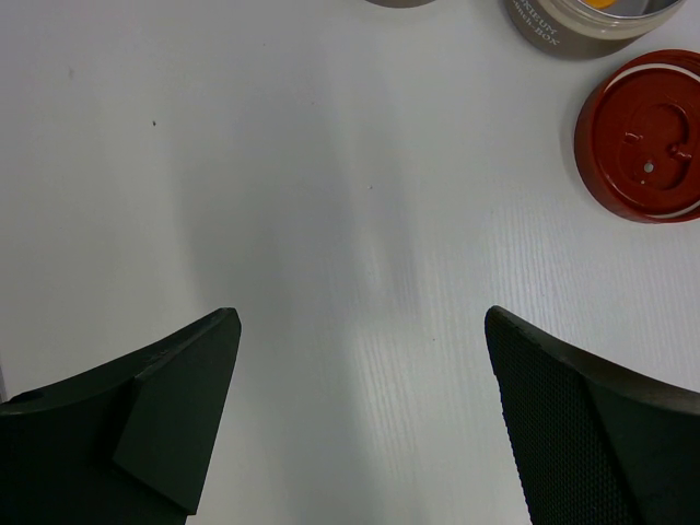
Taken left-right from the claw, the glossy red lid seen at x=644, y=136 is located 20.0 centimeters right.
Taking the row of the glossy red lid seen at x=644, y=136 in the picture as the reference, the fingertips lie below it.
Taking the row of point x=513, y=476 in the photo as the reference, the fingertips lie above it.
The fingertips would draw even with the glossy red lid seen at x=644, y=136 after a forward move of 18.0 centimeters.
